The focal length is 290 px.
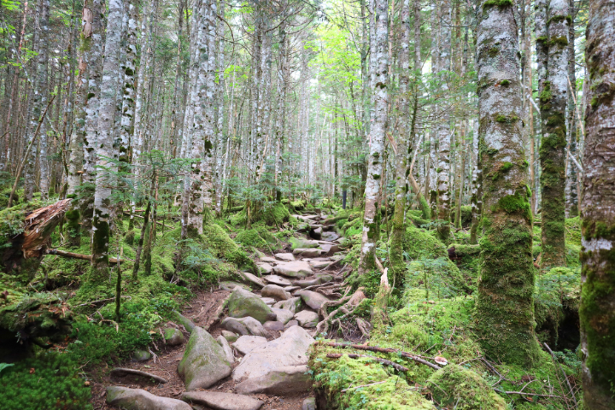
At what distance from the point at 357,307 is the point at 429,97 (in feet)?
16.5

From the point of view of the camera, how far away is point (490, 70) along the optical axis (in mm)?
3342

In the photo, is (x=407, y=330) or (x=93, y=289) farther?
(x=93, y=289)

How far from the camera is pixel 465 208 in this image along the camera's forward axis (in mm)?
15164

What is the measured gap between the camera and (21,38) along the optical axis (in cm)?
862

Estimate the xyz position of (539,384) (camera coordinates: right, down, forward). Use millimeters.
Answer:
(2122, 1645, 2674)

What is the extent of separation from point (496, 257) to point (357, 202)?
16.3 metres

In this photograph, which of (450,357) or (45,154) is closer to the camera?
(450,357)

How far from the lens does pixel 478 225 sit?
887 centimetres

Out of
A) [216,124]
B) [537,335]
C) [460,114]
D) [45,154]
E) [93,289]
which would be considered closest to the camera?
[537,335]

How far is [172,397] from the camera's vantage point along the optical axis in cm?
359

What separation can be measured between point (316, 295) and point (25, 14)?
1247 centimetres

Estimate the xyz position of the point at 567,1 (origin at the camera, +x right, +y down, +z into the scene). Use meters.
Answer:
(4.85, -3.80, 5.45)

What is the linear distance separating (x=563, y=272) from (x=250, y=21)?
66.4 ft

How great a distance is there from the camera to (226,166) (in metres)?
22.4

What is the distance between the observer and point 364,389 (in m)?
2.38

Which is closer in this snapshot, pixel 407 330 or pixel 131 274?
pixel 407 330

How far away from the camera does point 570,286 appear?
4.20 metres

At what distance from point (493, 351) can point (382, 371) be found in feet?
4.48

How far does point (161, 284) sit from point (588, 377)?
6257mm

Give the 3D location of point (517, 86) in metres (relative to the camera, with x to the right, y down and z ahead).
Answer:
(2.35, -1.33, 3.28)

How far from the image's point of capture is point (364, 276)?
6148mm

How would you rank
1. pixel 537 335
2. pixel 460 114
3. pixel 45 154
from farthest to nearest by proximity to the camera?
pixel 45 154
pixel 460 114
pixel 537 335
